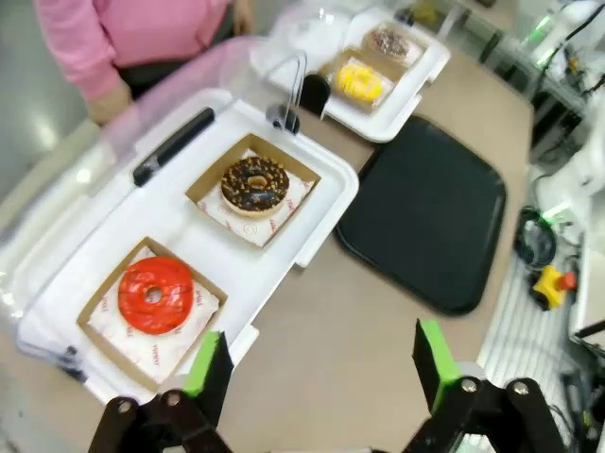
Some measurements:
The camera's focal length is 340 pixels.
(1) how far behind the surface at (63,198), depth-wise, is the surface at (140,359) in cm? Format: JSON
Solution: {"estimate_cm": 12.7}
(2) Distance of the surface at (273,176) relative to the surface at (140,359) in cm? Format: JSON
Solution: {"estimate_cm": 29.5}
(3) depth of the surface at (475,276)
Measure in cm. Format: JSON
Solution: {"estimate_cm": 50.4}
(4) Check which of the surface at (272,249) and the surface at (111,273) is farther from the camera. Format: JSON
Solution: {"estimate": "surface at (272,249)"}
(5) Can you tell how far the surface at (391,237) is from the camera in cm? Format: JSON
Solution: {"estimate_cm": 50.5}
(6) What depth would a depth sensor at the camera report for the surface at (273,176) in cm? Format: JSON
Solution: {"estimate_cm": 46.6}
